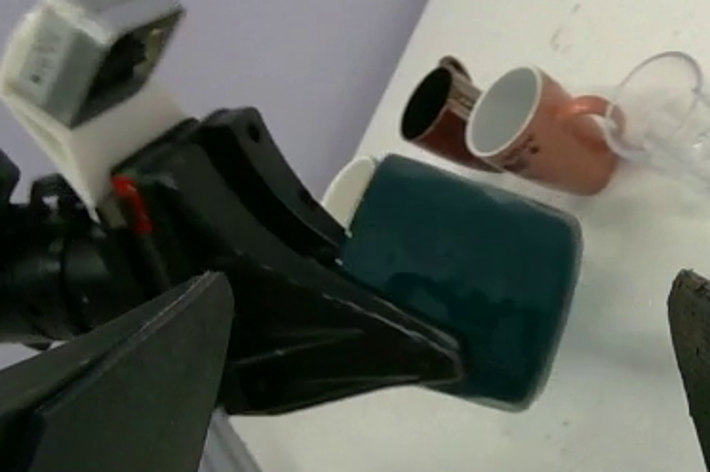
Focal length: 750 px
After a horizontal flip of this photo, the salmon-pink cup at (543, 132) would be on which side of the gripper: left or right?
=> Left
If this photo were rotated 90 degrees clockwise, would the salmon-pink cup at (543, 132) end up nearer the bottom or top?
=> Bottom
